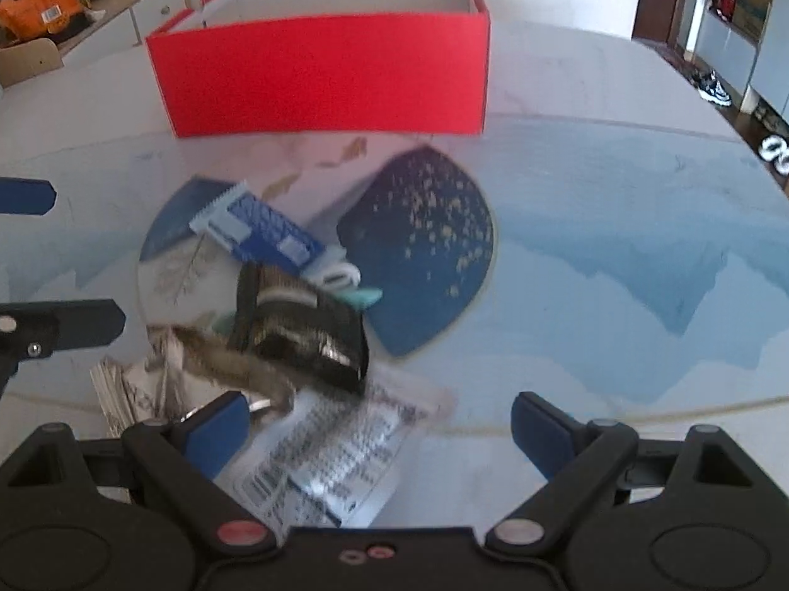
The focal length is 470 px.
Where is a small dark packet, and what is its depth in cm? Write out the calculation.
Position in the image: (289, 323)
Endpoints: (236, 301), (367, 350)
Apparent size = √((367 − 236)² + (350 − 301)²) = 140 px
True size ≈ 6.5 cm
Depth = focal length × true size ÷ apparent size = 470 × 6.5 ÷ 140 = 21.8 cm
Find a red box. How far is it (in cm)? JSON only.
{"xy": [384, 44], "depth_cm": 30.7}
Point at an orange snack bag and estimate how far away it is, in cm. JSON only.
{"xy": [40, 7], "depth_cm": 57.2}
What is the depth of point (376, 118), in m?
0.36
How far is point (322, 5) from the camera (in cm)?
46.3
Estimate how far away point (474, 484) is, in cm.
19.4
